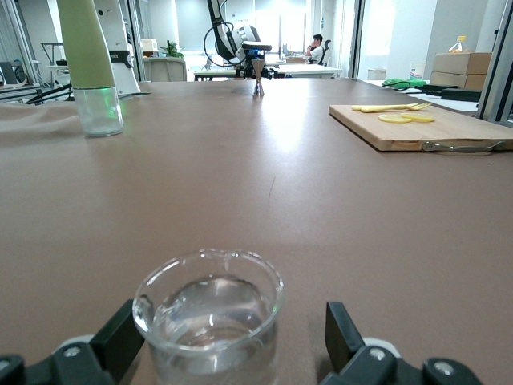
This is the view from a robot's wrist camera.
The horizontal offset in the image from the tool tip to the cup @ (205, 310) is 1.7 cm to the left.
